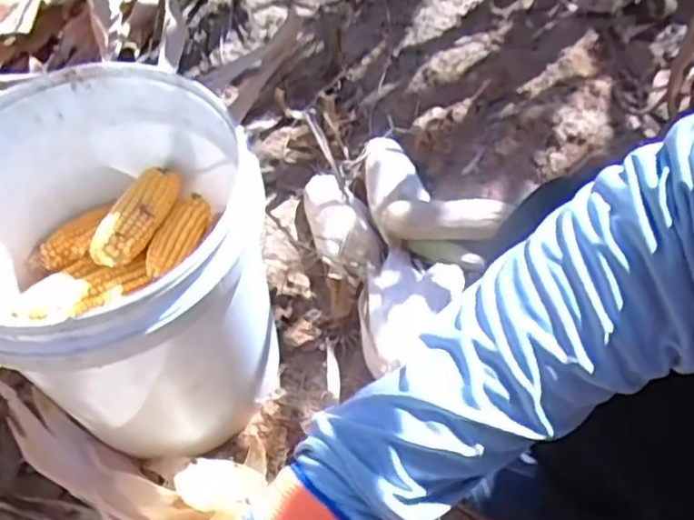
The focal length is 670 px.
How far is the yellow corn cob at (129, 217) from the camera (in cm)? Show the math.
Edges: (167, 170), (100, 265)
Real size ≈ 11.7 cm
Apparent size = √((167 - 100)² + (265 - 170)²) = 116 px
Distance from the camera = focal length · real size / apparent size = 670 · 11.7 / 116 = 67.6 cm
